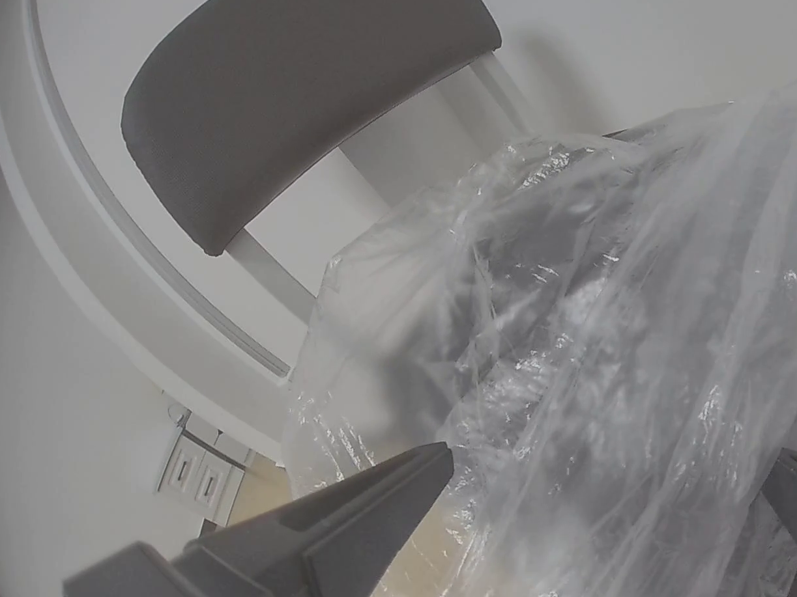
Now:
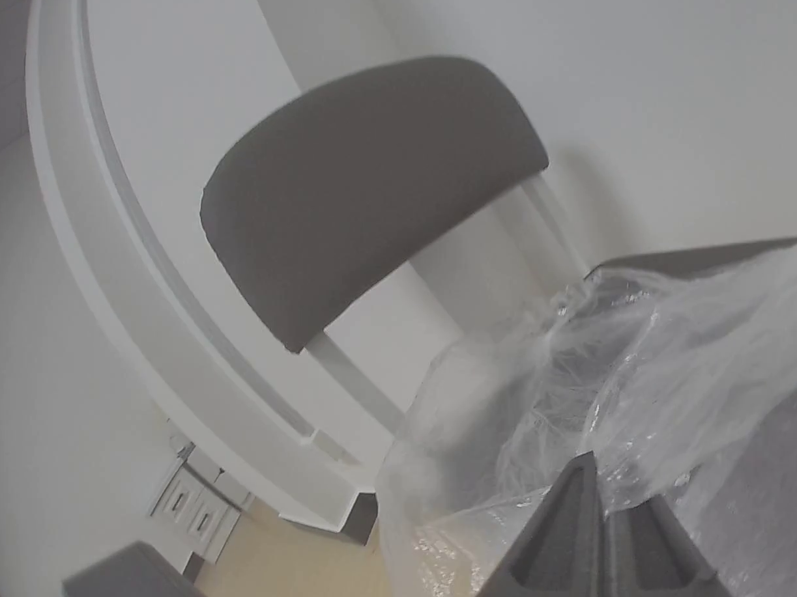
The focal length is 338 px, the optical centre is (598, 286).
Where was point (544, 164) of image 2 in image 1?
[496, 42]
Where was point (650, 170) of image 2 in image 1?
[622, 54]
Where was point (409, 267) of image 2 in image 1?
[344, 160]
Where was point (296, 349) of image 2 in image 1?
[215, 252]
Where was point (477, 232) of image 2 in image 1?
[430, 129]
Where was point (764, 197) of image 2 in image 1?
[751, 86]
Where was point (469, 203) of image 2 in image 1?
[406, 79]
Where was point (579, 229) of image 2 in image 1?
[546, 124]
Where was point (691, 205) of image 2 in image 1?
[670, 93]
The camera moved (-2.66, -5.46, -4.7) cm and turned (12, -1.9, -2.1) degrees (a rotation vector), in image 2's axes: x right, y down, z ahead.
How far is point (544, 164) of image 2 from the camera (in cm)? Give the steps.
Match in image 1: (496, 42)
Lens distortion: too large to triangulate
Depth ≈ 44.6 cm
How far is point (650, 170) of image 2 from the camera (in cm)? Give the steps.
Match in image 1: (622, 54)
Lens distortion: too large to triangulate
Depth ≈ 58.6 cm
